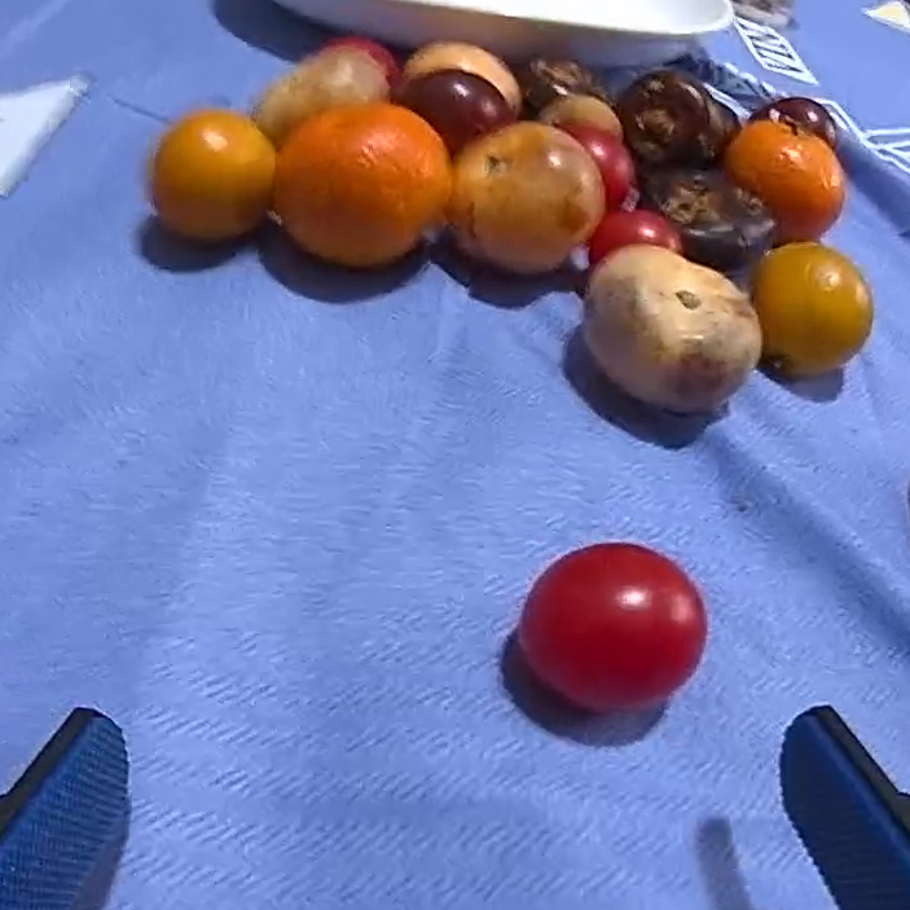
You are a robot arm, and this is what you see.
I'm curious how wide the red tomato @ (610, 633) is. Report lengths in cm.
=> 3.2 cm
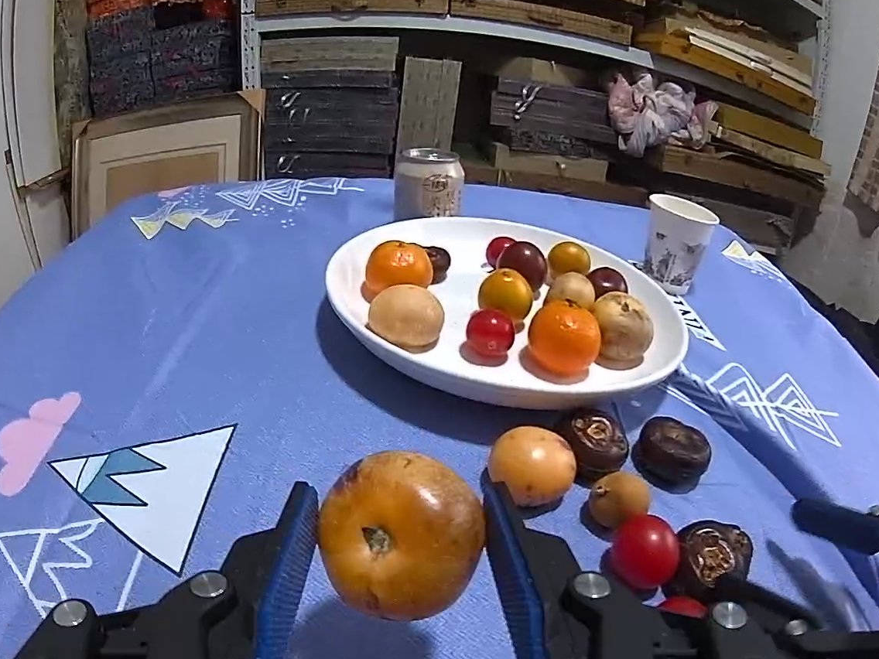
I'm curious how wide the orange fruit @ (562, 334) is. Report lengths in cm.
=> 4.4 cm
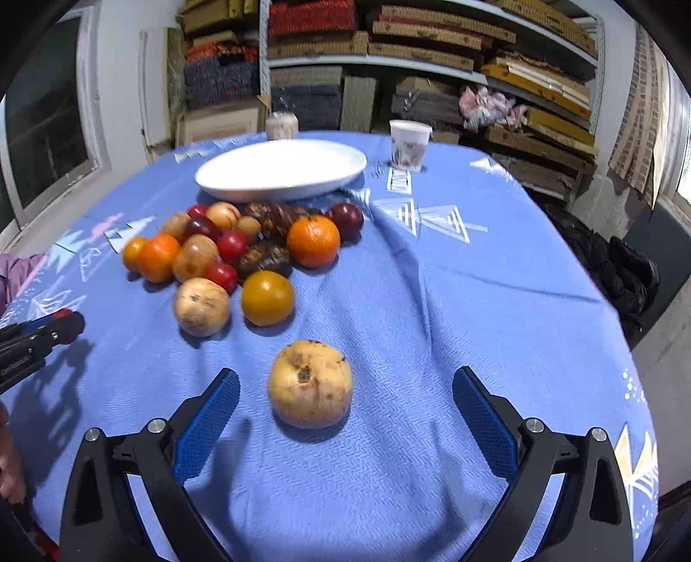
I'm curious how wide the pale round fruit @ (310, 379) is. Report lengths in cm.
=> 4.2 cm
